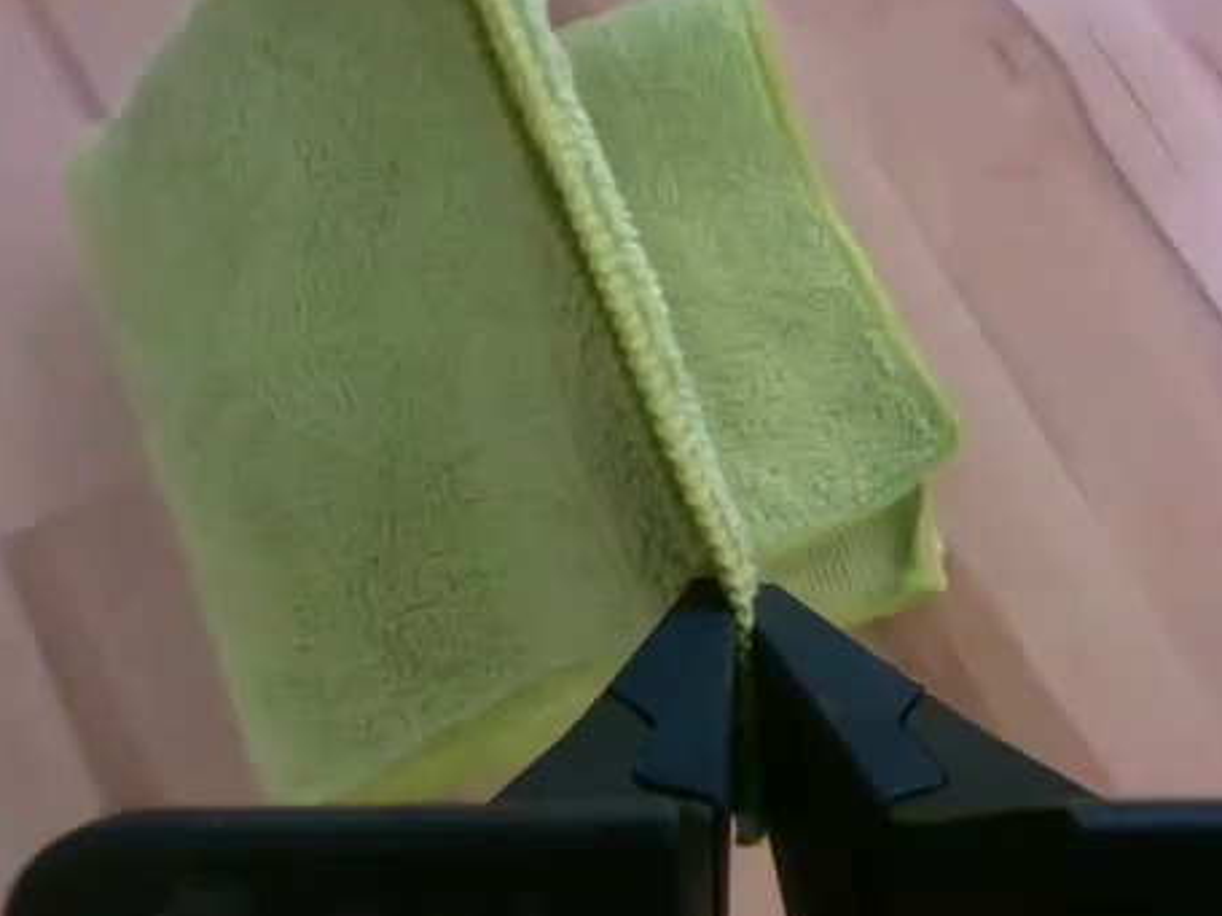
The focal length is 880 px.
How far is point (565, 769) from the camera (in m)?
0.062
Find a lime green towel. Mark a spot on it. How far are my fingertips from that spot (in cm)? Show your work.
Where the fingertips would meet: pixel (759, 619), depth ≈ 10.9 cm
Lime green towel: pixel (468, 366), depth ≈ 14.7 cm
Forward = object depth - fingertip depth = 14.7 - 10.9 = 3.8 cm
Right of the fingertips ≈ -4.5 cm
Down from the fingertips ≈ -3.6 cm
Straight-line distance = √(forward² + right² + down²) = √(3.8² + (-4.5)² + (-3.6)²) = 6.9 cm
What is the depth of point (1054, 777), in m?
0.064
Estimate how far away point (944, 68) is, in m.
0.218
